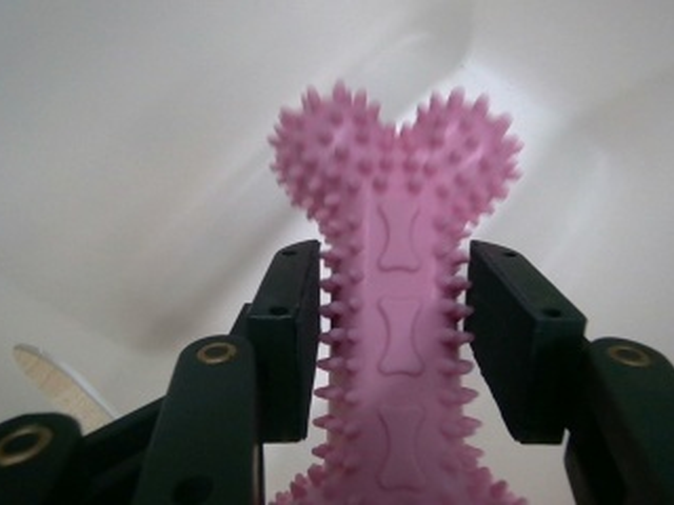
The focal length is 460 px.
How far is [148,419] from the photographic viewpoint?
2.62 inches

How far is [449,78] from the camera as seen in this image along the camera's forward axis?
271mm

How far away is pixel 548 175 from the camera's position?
254 millimetres

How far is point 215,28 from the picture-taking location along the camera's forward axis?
0.173 meters

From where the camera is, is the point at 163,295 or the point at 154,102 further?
the point at 163,295

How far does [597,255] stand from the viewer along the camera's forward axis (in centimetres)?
24.2

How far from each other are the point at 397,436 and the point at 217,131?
0.169 metres

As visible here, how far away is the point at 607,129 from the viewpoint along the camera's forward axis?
0.803ft

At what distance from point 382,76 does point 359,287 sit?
0.212m

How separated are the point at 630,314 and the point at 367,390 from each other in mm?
213

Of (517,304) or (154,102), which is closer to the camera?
(517,304)

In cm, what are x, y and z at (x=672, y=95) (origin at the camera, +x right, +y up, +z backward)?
(15.9, 7.4, -21.0)

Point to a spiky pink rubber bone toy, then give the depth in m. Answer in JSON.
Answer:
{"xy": [394, 285], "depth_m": 0.085}

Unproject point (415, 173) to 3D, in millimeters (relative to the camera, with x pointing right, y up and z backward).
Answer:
(16, 16, -91)

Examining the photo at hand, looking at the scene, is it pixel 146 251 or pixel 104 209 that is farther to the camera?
pixel 146 251

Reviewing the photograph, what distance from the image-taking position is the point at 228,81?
194mm

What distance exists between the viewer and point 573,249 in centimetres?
24.3

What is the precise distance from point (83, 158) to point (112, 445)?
0.122m
